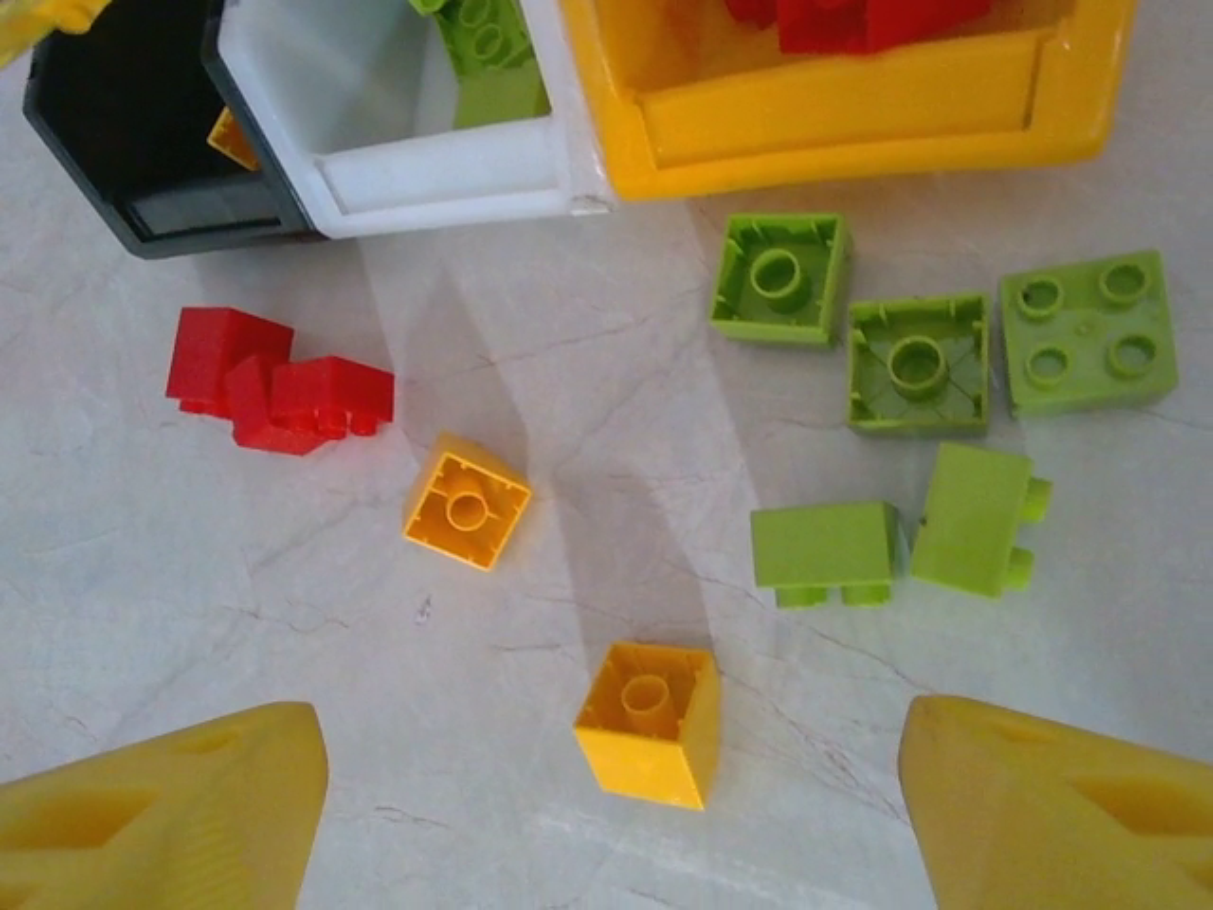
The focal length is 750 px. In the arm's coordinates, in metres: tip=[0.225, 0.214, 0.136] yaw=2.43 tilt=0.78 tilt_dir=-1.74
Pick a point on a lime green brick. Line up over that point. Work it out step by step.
Lime green brick: pixel (810, 548)
Spot straight below the gripper: (815, 660)
Offset right in the image ~ 0.007 m
Offset up in the image ~ 0.029 m
Image right, in the arm's axes = (cos(yaw), sin(yaw)) = (cos(2.43), sin(2.43)) = (-0.757, 0.653)
Image up, in the arm's axes = (-sin(yaw), cos(yaw)) = (-0.653, -0.757)
Move = offset right * image right + offset up * image up = 0.007 * (-0.757, 0.653) + 0.029 * (-0.653, -0.757) = (-0.024, -0.017) m
Goal = tip + move = (0.225, 0.214) + (-0.024, -0.017) = (0.201, 0.197) m
Distance to move = sqrt((-0.024)**2 + (-0.017)**2) = 0.029 m
Lined up before the move (within 0.02 m)? 0.029 >= 0.02, so no
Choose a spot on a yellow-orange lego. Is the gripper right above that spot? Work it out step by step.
Yellow-orange lego: pixel (647, 728)
Spot straight below the gripper: (815, 660)
Offset right in the image ~ -0.041 m
Offset up in the image ~ -0.017 m
Image right, in the arm's axes = (cos(yaw), sin(yaw)) = (cos(2.43), sin(2.43)) = (-0.757, 0.653)
Image up, in the arm's axes = (-sin(yaw), cos(yaw)) = (-0.653, -0.757)
Move = offset right * image right + offset up * image up = -0.041 * (-0.757, 0.653) + (-0.017) * (-0.653, -0.757) = (0.042, -0.014) m
Goal = tip + move = (0.225, 0.214) + (0.042, -0.014) = (0.267, 0.200) m
Distance to move = sqrt(0.042**2 + (-0.014)**2) = 0.044 m
Lined up (within 0.02 m)? 0.044 >= 0.02, so no
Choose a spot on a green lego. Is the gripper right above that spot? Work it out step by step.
Green lego: pixel (1088, 332)
Spot straight below the gripper: (815, 660)
Offset right in the image ~ 0.069 m
Offset up in the image ~ 0.074 m
Image right, in the arm's axes = (cos(yaw), sin(yaw)) = (cos(2.43), sin(2.43)) = (-0.757, 0.653)
Image up, in the arm's axes = (-sin(yaw), cos(yaw)) = (-0.653, -0.757)
Move = offset right * image right + offset up * image up = 0.069 * (-0.757, 0.653) + 0.074 * (-0.653, -0.757) = (-0.101, -0.011) m
Goal = tip + move = (0.225, 0.214) + (-0.101, -0.011) = (0.124, 0.203) m
Distance to move = sqrt((-0.101)**2 + (-0.011)**2) = 0.102 m
Lined up (within 0.02 m)? 0.102 >= 0.02, so no
